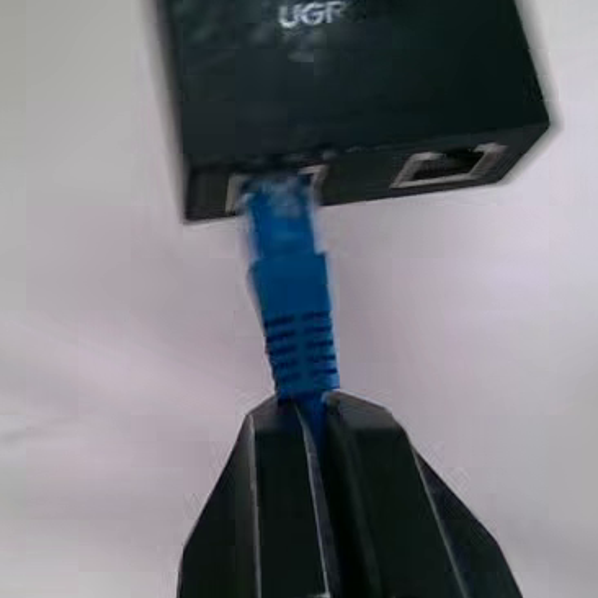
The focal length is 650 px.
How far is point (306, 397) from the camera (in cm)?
8.8
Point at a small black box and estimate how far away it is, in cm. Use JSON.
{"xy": [383, 95], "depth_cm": 9.0}
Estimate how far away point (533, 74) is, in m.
0.092
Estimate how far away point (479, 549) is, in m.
0.066
